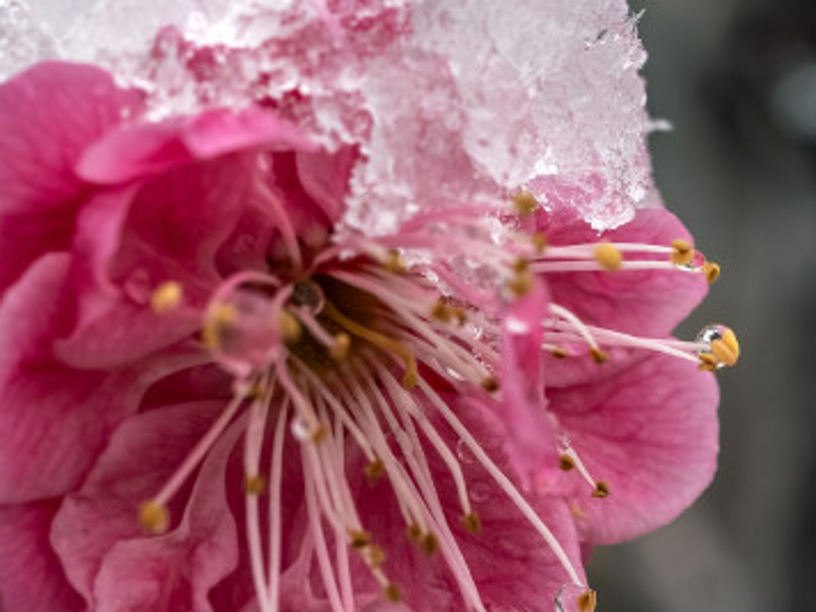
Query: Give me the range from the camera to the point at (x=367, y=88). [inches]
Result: Approximately 2.6 in
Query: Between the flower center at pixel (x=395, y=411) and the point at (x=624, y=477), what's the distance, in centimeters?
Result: Approximately 0.8 cm
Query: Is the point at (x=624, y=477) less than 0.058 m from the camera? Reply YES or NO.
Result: NO
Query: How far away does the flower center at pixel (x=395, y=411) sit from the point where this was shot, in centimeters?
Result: Approximately 7.4 cm
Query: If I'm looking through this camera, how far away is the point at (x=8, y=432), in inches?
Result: Approximately 2.5 in
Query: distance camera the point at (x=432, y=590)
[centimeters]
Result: Approximately 7.3 cm
